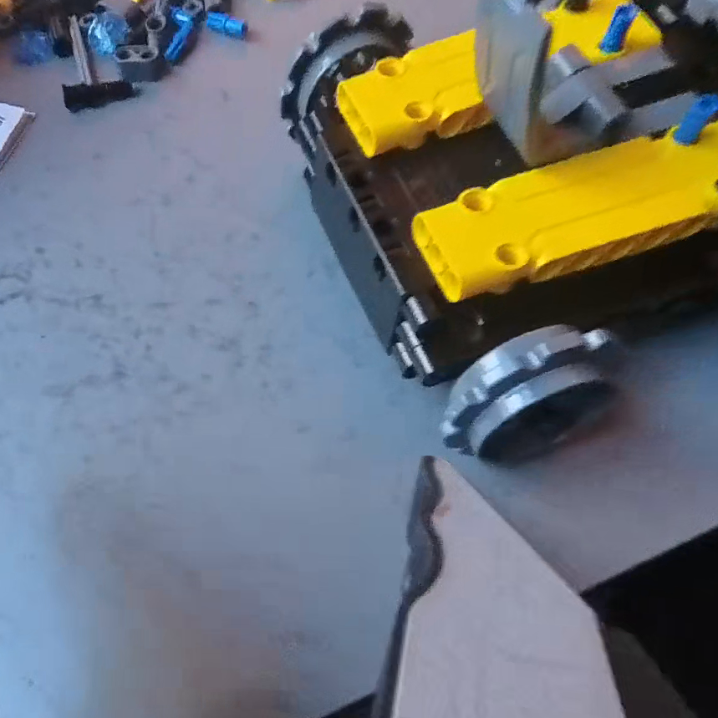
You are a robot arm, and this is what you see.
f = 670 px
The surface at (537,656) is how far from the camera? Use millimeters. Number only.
84
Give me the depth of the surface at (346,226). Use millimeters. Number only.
190
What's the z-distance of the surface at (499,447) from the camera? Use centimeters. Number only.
16.8
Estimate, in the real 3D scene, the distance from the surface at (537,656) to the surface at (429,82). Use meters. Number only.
0.148
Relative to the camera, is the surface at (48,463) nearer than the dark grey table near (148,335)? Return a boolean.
True
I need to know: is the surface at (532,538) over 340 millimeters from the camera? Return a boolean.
False
